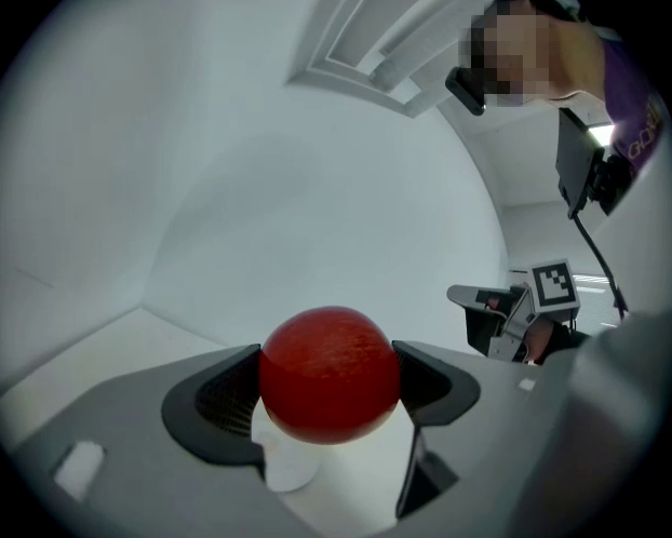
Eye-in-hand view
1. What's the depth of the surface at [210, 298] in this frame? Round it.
35 centimetres
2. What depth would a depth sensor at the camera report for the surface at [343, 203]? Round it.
45 centimetres
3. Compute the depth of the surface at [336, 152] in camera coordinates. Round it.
44 centimetres
